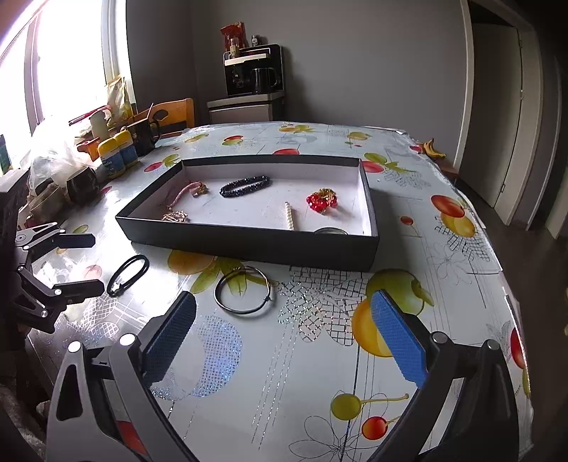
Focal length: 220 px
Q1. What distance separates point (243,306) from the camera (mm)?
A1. Depth: 166 mm.

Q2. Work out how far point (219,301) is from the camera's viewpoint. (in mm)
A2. That's 169 mm.

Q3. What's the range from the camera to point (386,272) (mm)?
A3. Approximately 179 mm.

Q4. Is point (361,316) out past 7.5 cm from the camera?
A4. Yes.

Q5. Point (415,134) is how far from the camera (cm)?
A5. 116.1 cm, roughly.

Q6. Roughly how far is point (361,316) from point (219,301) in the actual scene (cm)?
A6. I'd say 11.4 cm.

